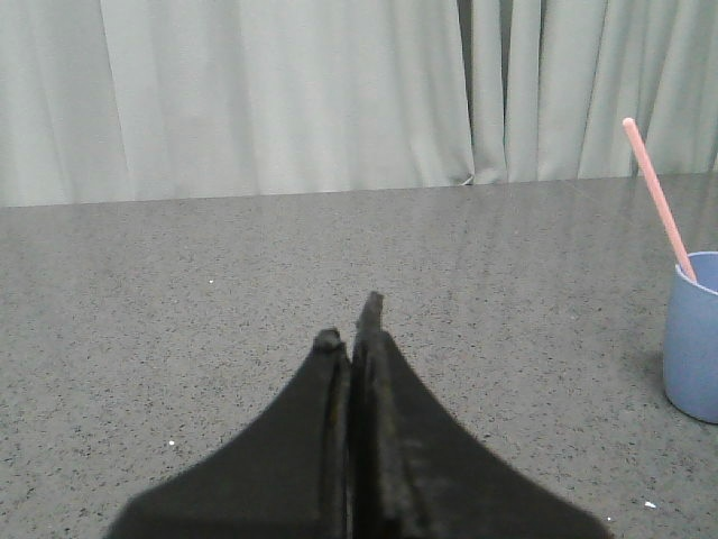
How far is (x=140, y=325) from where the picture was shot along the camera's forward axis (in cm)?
51.8

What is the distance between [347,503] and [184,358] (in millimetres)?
411

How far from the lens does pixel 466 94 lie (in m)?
0.82

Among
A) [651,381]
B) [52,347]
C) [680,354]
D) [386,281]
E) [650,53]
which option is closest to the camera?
[680,354]

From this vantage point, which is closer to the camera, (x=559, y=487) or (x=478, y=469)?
(x=478, y=469)

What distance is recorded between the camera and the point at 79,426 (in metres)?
0.40

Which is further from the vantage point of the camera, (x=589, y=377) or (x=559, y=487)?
(x=589, y=377)

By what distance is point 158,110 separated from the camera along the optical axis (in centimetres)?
77.1

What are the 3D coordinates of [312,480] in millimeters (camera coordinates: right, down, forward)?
(-5, 27, 63)

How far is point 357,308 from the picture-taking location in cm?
54.0

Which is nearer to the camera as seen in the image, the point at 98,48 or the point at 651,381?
the point at 651,381

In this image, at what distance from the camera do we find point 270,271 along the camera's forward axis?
0.62 meters

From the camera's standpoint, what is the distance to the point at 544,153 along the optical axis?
2.910 ft

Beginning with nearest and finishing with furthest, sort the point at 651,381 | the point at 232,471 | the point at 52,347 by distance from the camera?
the point at 232,471
the point at 651,381
the point at 52,347

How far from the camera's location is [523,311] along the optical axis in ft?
1.75

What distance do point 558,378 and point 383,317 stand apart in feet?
0.54

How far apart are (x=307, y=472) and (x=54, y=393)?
441mm

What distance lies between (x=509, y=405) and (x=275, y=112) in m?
0.56

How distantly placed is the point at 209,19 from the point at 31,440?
562 millimetres

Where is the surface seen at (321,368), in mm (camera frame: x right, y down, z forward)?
(-7, 23, 100)

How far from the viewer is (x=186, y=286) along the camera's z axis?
58.3 centimetres

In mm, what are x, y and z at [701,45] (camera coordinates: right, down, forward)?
(519, -302, 841)

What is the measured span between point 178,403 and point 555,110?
2.307 ft
